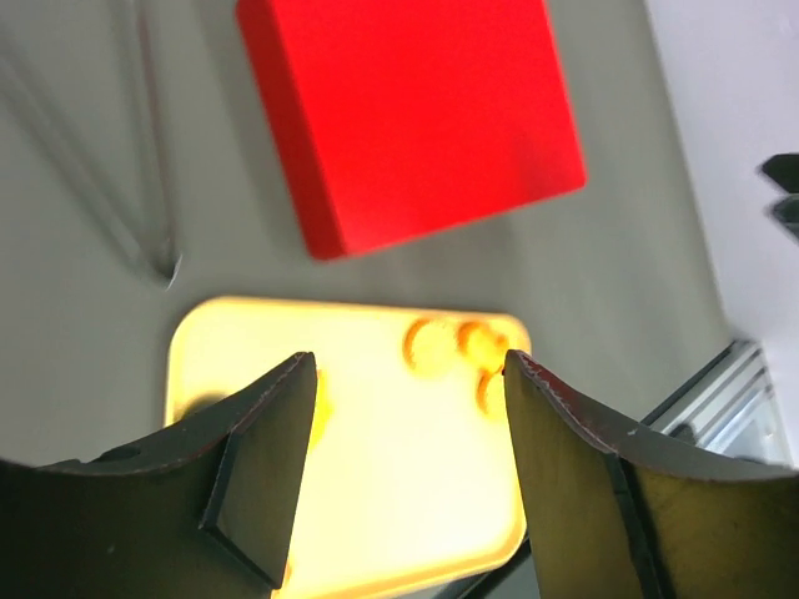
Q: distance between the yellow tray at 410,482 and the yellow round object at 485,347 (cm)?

13.0

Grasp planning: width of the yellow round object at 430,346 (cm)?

4.7

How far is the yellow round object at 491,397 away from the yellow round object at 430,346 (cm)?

8.1

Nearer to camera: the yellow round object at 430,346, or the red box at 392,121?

red box

